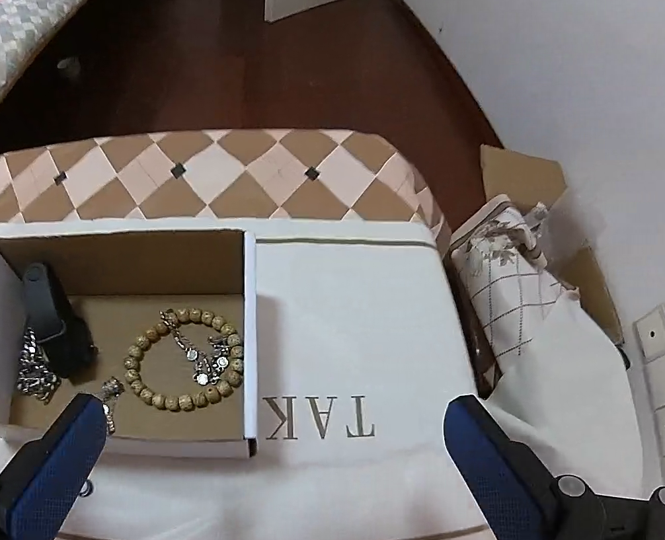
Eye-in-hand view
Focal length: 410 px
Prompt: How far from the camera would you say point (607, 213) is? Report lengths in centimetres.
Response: Roughly 71.1 centimetres from the viewpoint.

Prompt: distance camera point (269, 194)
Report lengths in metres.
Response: The depth is 0.345 metres.

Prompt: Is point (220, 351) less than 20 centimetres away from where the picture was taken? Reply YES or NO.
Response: NO

